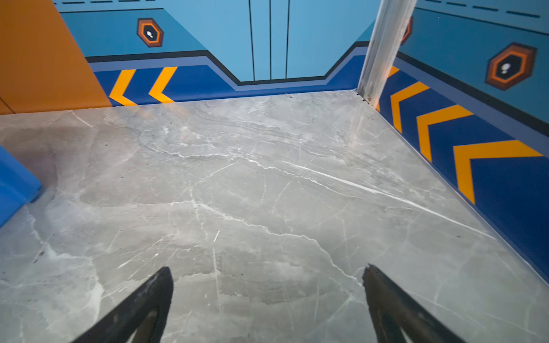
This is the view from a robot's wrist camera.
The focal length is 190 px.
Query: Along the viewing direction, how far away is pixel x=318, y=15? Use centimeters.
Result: About 37.0 centimeters.
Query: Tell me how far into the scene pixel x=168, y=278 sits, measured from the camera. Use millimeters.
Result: About 91 millimeters.
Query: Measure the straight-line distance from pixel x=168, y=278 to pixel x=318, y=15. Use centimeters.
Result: About 45.0 centimeters.
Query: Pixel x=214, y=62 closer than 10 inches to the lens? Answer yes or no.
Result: No.
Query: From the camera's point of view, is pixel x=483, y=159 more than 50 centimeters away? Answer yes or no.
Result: No.
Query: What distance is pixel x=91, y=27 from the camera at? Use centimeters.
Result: About 34.2 centimeters.
